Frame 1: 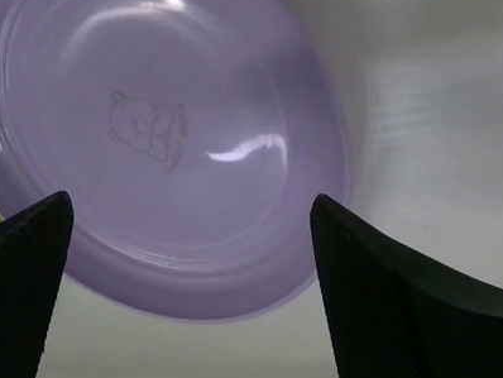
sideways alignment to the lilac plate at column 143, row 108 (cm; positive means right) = -2.5
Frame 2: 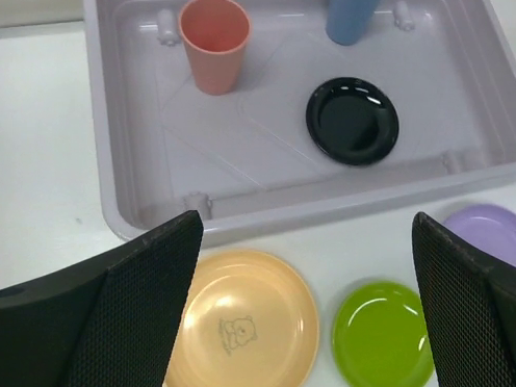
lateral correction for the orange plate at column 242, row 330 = left
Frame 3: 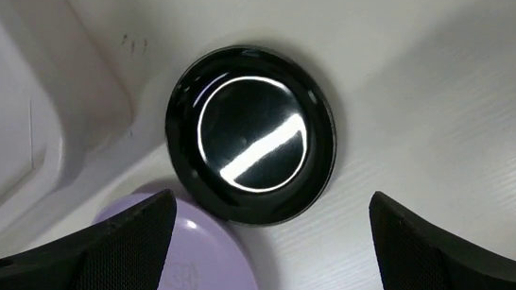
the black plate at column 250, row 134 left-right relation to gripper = left
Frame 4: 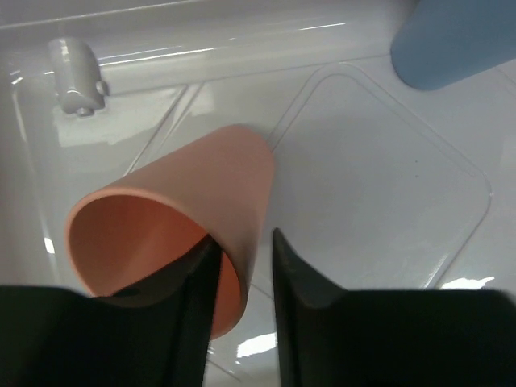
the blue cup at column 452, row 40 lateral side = right
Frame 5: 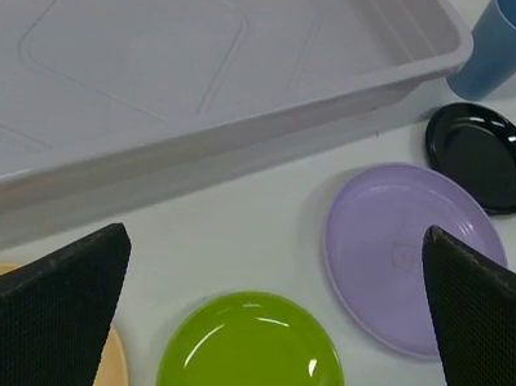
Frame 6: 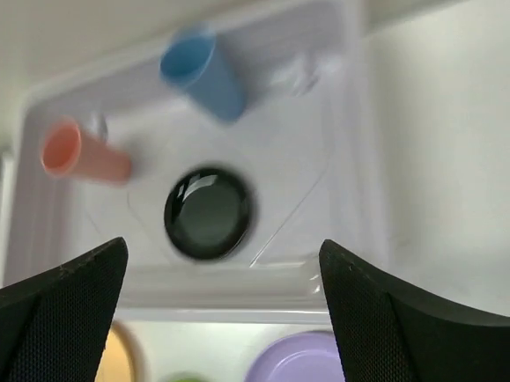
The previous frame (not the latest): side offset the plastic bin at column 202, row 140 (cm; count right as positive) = -6.6
